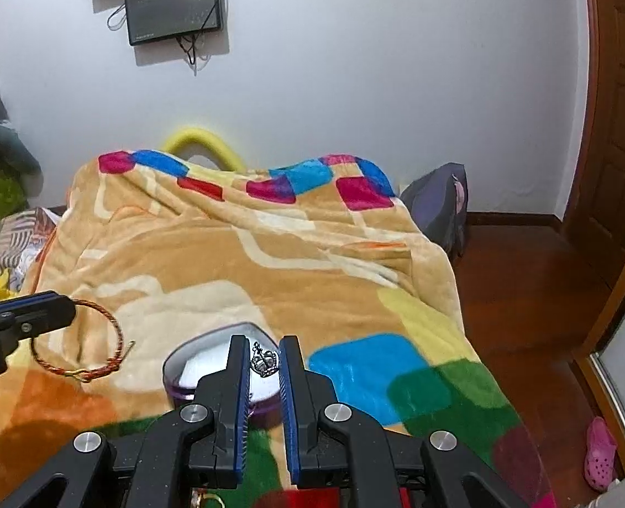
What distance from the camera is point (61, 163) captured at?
1358mm

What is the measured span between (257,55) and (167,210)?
959mm

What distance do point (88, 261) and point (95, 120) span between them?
1.195m

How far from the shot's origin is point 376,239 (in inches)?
24.09

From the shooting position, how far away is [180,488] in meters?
0.049

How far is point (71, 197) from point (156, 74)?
84.3 cm

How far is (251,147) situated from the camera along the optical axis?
1454 mm

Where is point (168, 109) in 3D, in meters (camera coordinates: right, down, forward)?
(-0.612, -0.648, 1.312)

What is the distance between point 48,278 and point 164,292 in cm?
35.1

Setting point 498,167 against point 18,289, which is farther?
point 498,167

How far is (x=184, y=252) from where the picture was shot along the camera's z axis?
16.12 inches

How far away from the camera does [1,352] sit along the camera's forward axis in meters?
0.093

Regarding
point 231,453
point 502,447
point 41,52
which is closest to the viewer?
point 231,453

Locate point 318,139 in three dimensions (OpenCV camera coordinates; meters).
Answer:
(0.035, -0.507, 1.458)

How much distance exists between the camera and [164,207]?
633 millimetres

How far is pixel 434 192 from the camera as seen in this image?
4.577 feet

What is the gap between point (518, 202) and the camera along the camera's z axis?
1.717m

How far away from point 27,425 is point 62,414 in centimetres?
3.6

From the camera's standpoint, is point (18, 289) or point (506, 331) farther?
point (506, 331)

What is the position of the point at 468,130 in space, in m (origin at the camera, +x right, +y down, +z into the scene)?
(0.780, -0.593, 1.473)

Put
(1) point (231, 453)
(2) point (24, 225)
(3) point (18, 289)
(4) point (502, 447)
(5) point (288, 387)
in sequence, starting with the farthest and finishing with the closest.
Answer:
(2) point (24, 225)
(3) point (18, 289)
(4) point (502, 447)
(5) point (288, 387)
(1) point (231, 453)

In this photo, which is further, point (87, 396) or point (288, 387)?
point (87, 396)

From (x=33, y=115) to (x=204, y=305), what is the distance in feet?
5.553
